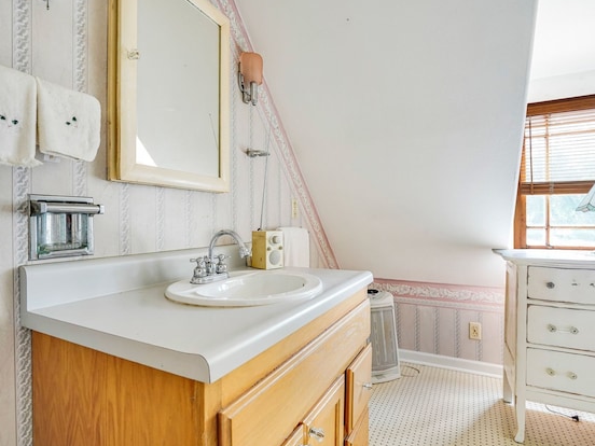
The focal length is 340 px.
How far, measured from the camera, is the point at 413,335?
242 centimetres

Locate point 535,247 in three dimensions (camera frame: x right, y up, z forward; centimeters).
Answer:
(146, -15, 214)

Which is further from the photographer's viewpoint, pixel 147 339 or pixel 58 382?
pixel 58 382

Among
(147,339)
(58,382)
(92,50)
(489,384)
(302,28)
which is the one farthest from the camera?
(489,384)

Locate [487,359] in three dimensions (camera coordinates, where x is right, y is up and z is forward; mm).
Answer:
(1213, -872, 2217)

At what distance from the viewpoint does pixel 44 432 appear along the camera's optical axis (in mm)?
747

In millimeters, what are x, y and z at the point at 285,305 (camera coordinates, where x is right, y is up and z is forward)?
(-30, -191, 786)

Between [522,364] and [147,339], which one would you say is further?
[522,364]

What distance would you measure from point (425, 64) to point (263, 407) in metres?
1.47

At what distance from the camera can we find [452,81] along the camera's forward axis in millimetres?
1507

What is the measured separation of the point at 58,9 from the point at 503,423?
237cm

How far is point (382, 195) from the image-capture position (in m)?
2.01

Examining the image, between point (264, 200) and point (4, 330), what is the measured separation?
1.14m

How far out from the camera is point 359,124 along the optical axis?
1748 mm

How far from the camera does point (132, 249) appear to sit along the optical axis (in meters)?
1.01

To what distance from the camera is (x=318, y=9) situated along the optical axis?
1.42m

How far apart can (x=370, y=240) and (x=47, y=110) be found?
6.24ft

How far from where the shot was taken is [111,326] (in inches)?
24.8

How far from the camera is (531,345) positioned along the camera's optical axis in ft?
5.23

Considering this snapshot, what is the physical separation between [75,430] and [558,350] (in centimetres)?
183

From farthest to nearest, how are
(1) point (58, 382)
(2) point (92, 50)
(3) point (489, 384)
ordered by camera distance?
(3) point (489, 384), (2) point (92, 50), (1) point (58, 382)

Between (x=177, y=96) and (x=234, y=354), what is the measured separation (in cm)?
96
